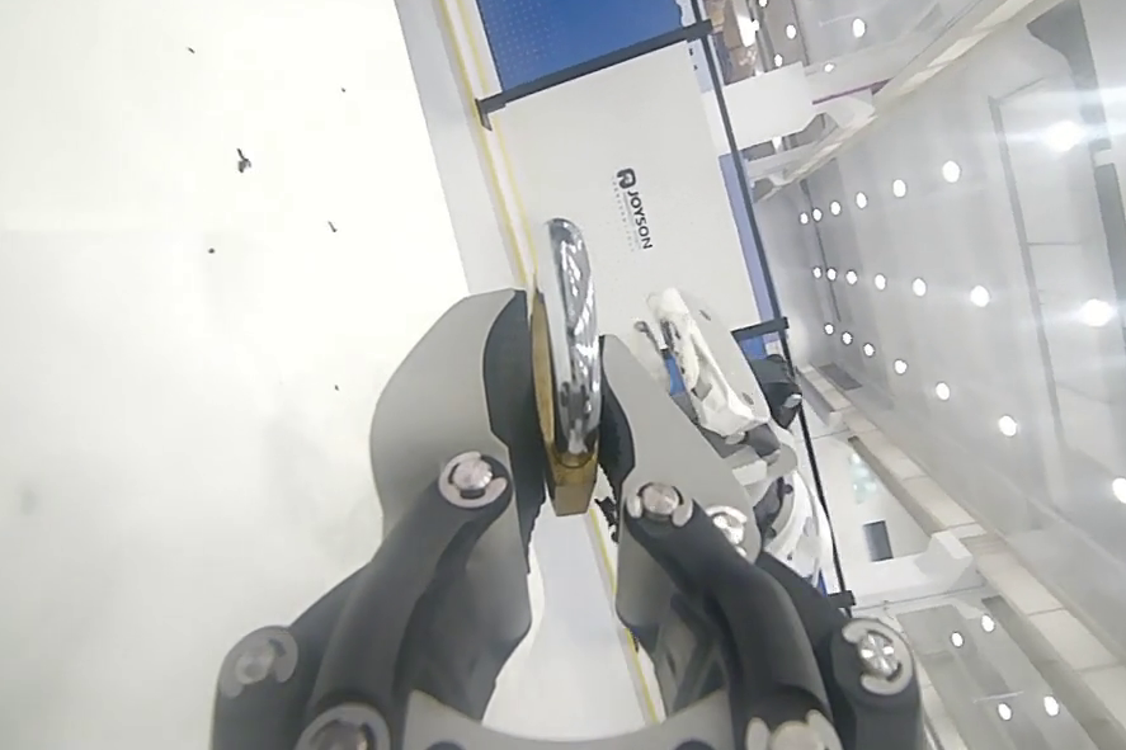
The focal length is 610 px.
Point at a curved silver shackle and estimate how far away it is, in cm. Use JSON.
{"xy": [566, 352], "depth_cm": 10.6}
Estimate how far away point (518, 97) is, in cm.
289.2
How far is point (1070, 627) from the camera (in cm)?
479.6
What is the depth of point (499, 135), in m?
2.98
